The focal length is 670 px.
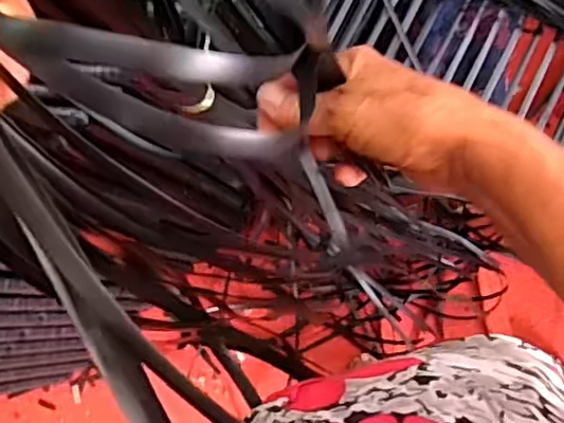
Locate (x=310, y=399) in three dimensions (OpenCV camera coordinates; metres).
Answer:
(0.019, 0.105, 0.383)

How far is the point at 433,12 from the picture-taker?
808mm

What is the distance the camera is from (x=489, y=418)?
0.32 metres

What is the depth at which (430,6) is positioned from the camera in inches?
31.92

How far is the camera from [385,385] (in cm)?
36.1

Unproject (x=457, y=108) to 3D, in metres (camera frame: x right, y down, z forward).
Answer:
(0.083, -0.048, 0.302)

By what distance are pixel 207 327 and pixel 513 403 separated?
0.634ft

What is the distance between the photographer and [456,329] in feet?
3.84

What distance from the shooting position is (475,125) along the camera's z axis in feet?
0.98

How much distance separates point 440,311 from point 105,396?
656 mm

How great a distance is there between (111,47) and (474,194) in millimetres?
179

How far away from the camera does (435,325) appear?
1.18 meters

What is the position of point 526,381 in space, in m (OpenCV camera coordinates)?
(0.138, 0.095, 0.357)

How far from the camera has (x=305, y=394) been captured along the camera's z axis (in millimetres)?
389

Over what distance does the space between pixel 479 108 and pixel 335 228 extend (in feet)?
0.42

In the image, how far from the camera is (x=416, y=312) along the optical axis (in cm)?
118.1
